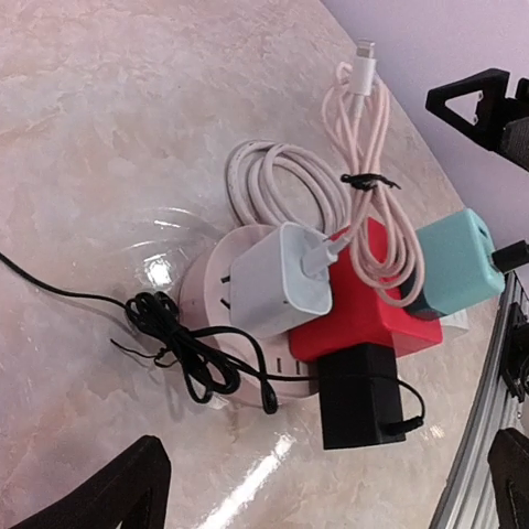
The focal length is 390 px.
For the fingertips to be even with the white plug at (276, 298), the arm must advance 7.4 cm.
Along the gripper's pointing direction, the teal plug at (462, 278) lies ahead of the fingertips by 8.1 cm.
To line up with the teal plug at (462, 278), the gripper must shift right.
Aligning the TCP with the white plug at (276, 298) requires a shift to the left.
